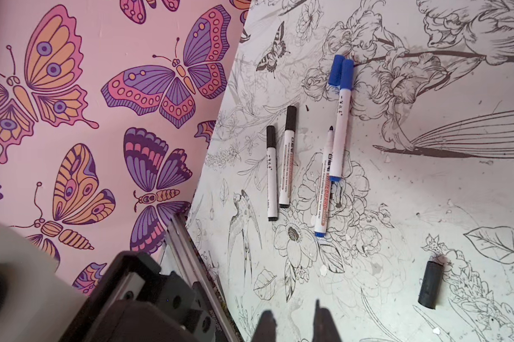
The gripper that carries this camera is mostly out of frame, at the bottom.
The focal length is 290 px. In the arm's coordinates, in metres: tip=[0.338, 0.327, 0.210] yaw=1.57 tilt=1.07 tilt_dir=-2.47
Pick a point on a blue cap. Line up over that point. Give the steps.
Blue cap: pixel (339, 57)
Where the gripper would land: (479, 284)
Offset right in the image: about -0.106 m
Offset up in the image: about 0.240 m
Image right, in the arm's axes = (cos(yaw), sin(yaw)) = (cos(1.57), sin(1.57)) = (0.001, 1.000)
Image up, in the arm's axes = (-sin(yaw), cos(yaw)) = (-1.000, 0.001)
Move = offset right * image right + offset up * image up = -0.106 * (0.001, 1.000) + 0.240 * (-1.000, 0.001) = (-0.240, -0.106) m
Goal = tip + move = (0.338, 0.327) + (-0.240, -0.106) = (0.098, 0.221) m
Distance to move = sqrt((-0.240)^2 + (-0.106)^2) = 0.262 m
Lined up before moving (within 0.02 m)? 0.262 >= 0.02, so no
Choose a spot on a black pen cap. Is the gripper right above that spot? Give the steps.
Black pen cap: pixel (290, 108)
Where the gripper would land: (479, 284)
Offset right in the image: about -0.200 m
Offset up in the image: about 0.212 m
Image right, in the arm's axes = (cos(yaw), sin(yaw)) = (cos(1.57), sin(1.57)) = (0.001, 1.000)
Image up, in the arm's axes = (-sin(yaw), cos(yaw)) = (-1.000, 0.001)
Move = offset right * image right + offset up * image up = -0.200 * (0.001, 1.000) + 0.212 * (-1.000, 0.001) = (-0.212, -0.200) m
Goal = tip + move = (0.338, 0.327) + (-0.212, -0.200) = (0.126, 0.127) m
Distance to move = sqrt((-0.212)^2 + (-0.200)^2) = 0.291 m
Lined up (within 0.02 m)? 0.291 >= 0.02, so no
